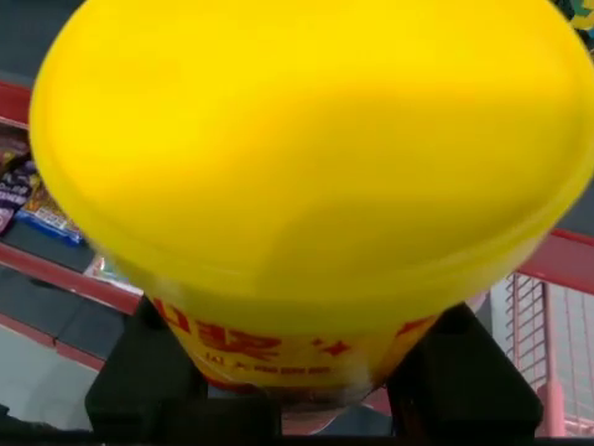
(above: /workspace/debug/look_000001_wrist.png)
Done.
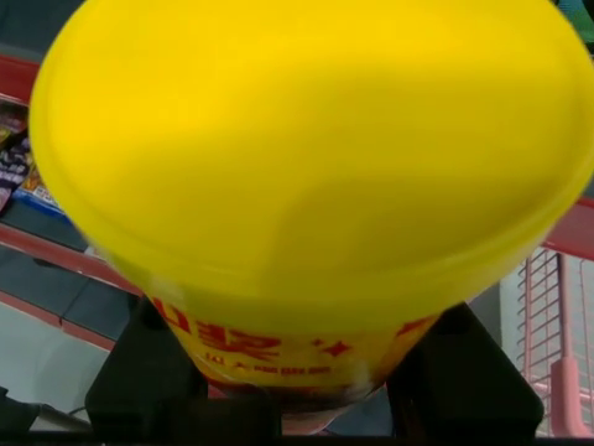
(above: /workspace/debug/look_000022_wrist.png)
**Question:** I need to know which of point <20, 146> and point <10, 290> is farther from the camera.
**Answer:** Farther: point <10, 290>

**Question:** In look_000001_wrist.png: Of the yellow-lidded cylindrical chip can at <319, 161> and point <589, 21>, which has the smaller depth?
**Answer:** Pretty sure it's the yellow-lidded cylindrical chip can at <319, 161>.

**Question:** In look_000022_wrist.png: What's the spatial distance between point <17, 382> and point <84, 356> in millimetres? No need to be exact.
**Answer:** Best guess: 192mm.

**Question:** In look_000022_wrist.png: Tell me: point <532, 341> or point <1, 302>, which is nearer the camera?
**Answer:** Point <532, 341> is the nearer one.

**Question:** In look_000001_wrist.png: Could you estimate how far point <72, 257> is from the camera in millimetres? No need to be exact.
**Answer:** That's 714mm.

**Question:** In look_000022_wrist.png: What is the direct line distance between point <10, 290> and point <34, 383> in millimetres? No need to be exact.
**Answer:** That's roughly 267mm.

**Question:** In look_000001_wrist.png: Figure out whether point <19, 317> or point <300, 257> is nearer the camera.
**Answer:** Point <300, 257> is closer to the camera.

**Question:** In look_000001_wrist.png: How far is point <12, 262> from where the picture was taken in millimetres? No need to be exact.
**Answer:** I'd estimate 741mm.

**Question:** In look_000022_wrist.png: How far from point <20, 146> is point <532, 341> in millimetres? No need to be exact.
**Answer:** Roughly 973mm in a straight line.

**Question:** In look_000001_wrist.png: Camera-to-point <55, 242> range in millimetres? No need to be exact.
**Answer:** Point <55, 242> sits about 728mm away.

